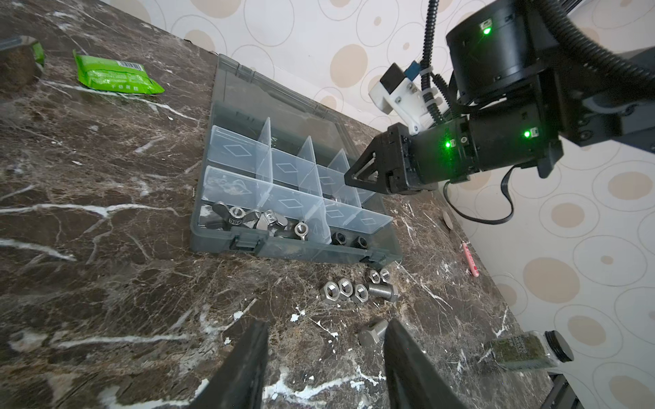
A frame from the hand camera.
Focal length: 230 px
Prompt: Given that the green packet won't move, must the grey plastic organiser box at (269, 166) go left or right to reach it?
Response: left

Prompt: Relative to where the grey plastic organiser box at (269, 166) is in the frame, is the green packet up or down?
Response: up

